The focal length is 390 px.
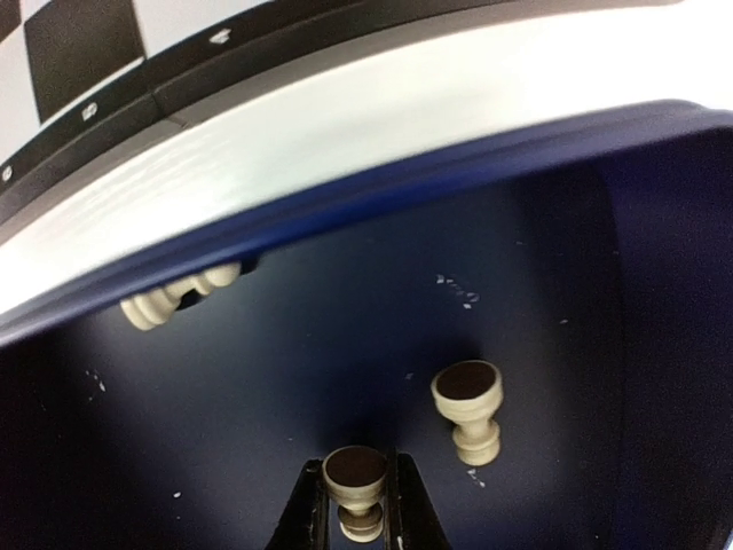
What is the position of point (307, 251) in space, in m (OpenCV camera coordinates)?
(-0.011, -0.005, 0.087)

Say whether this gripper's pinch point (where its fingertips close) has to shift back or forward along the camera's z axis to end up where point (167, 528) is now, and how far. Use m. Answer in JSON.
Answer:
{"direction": "forward", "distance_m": 0.018}

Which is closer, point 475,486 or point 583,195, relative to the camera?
point 583,195

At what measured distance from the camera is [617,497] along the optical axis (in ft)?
0.350

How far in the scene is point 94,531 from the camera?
0.097m

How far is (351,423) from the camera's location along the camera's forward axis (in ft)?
0.322

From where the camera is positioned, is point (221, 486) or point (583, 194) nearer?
point (583, 194)

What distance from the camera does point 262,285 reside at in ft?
0.293

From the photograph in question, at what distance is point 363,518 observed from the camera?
0.286 feet

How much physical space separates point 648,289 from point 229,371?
115 mm

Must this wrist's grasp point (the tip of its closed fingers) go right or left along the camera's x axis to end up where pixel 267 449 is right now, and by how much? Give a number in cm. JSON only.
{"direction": "left", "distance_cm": 2.5}

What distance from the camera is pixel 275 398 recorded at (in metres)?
0.096

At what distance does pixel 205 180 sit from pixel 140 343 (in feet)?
0.155

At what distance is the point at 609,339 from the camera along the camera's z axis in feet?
0.301

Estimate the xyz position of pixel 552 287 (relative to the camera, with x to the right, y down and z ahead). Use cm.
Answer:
(4.8, 0.3, 8.9)

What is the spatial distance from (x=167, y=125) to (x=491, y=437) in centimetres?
10.4

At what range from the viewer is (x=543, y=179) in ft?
0.271

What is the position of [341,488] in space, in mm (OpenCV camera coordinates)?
(-4, 48, 81)

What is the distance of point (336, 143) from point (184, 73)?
0.035m

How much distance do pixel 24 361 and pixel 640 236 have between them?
18.9 centimetres

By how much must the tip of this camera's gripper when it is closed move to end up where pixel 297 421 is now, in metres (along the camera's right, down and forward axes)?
(-0.015, -0.014, 0.005)

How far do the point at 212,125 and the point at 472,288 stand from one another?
2.75 inches

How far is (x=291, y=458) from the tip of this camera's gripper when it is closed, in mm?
20

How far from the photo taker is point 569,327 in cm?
9.1

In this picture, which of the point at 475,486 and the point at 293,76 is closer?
the point at 293,76
